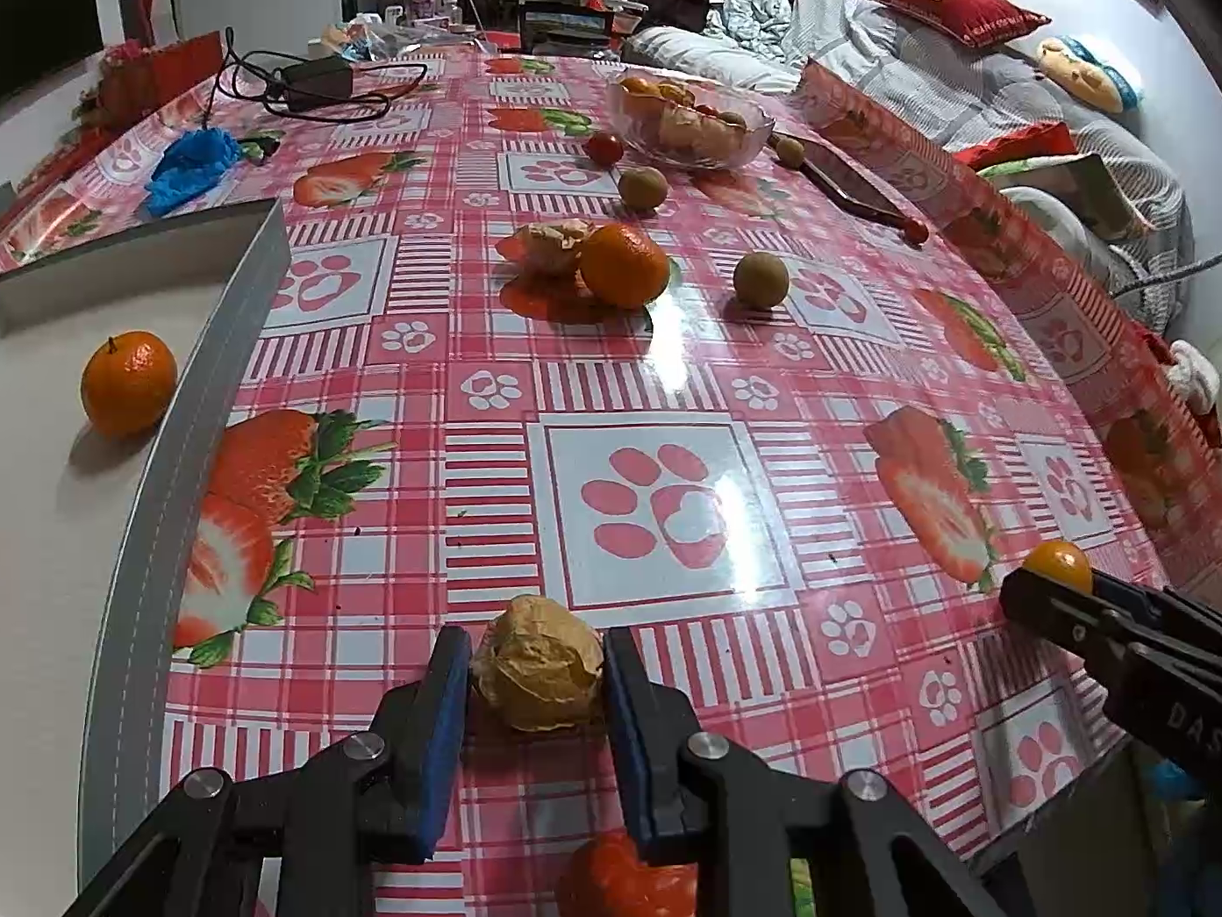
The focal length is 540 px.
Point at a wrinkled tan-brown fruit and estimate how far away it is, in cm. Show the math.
Position in the image: (539, 661)
Edges: (503, 720), (580, 619)
Apparent size = sqrt((580 - 503)^2 + (720 - 619)^2) = 127 px
True size ≈ 2.6 cm
Distance from the camera = focal length * true size / apparent size = 540 * 2.6 / 127 = 11.1 cm
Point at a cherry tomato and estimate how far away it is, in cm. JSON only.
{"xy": [602, 146], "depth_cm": 27.9}
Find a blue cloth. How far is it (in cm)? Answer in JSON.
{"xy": [197, 158], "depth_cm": 26.9}
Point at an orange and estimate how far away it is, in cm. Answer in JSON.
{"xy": [130, 376], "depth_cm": 13.3}
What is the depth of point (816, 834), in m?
0.061
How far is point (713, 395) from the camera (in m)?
0.179
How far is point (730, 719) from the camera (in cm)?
11.8
